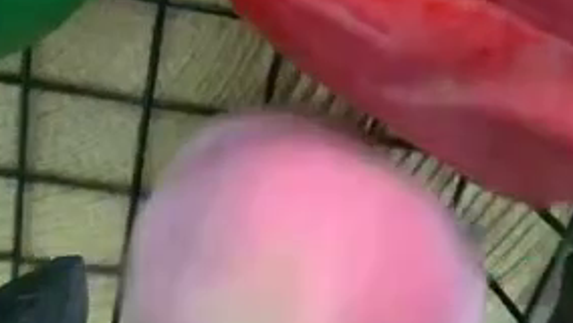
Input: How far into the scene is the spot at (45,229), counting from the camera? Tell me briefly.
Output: Roughly 179 millimeters.
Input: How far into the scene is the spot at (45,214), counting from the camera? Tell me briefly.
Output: Close to 177 millimeters.
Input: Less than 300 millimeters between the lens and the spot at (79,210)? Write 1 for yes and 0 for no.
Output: 1
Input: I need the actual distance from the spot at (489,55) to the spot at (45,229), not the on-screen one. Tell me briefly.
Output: 133 millimeters or so.
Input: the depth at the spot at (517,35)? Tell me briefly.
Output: 94 millimeters from the camera.
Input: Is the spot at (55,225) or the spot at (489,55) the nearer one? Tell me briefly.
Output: Closer: the spot at (489,55)
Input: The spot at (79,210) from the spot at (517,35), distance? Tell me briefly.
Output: About 127 millimeters, straight-line.
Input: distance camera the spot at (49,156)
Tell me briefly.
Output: About 169 millimeters.
